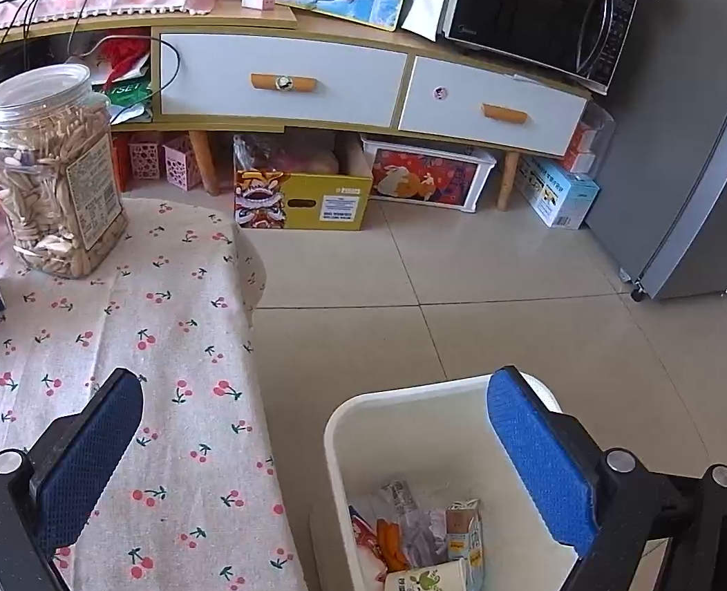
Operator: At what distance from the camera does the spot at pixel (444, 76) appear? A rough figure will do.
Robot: roughly 773 mm
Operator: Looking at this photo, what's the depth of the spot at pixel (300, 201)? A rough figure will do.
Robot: roughly 834 mm
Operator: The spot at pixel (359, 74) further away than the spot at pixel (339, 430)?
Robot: yep
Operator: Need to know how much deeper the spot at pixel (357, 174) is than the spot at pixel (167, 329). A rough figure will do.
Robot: roughly 671 mm
